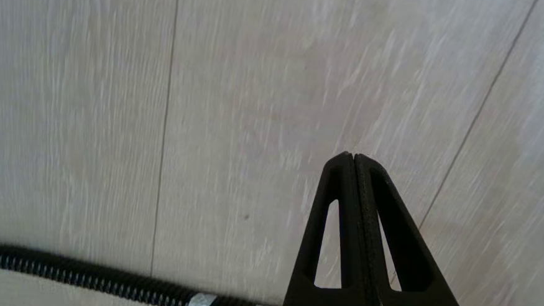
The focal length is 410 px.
The camera depth at the spot at column 277, row 9 is 0.221 m.
Out of the spot at column 204, row 202 and the spot at column 325, row 22, closest to the camera is the spot at column 325, row 22.
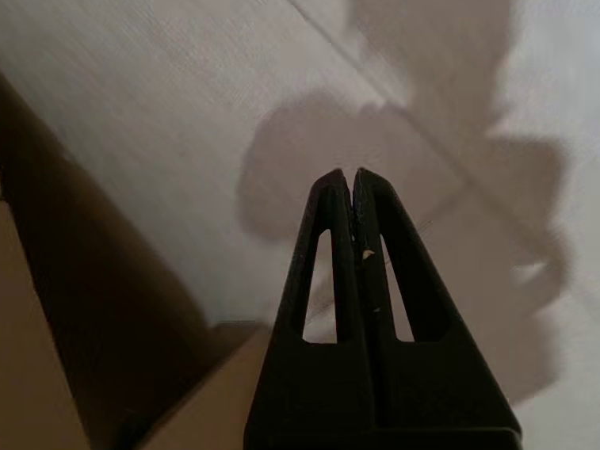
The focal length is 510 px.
The camera depth at the spot at column 57, row 34 is 0.277 m.
Out of the spot at column 276, row 188 and the spot at column 91, row 147, closest to the camera is the spot at column 276, row 188.
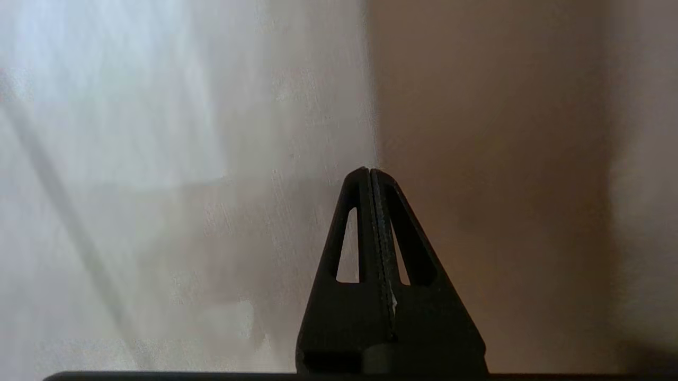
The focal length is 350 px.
The camera depth at the spot at column 398, row 171 is 0.150 m.
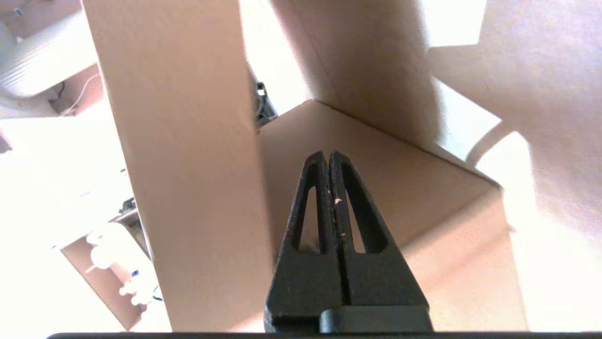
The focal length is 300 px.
The camera depth at the spot at column 93, row 107 is 1.333 m.
